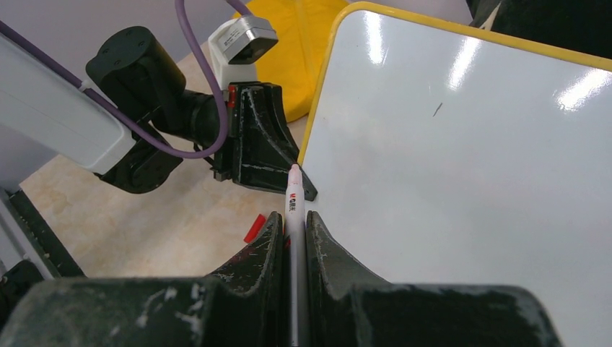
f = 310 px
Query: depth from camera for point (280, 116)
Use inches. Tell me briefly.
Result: Close to 12.7 inches.
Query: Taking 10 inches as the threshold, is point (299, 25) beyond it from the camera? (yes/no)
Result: yes
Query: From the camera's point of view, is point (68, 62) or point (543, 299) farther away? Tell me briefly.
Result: Point (68, 62).
